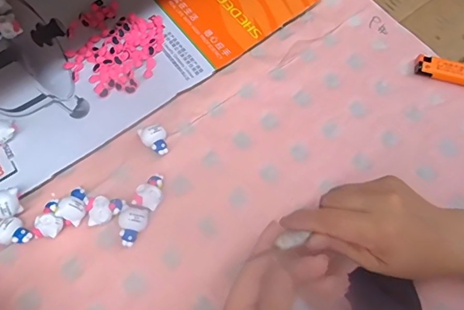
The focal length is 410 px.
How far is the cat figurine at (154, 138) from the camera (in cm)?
41.5
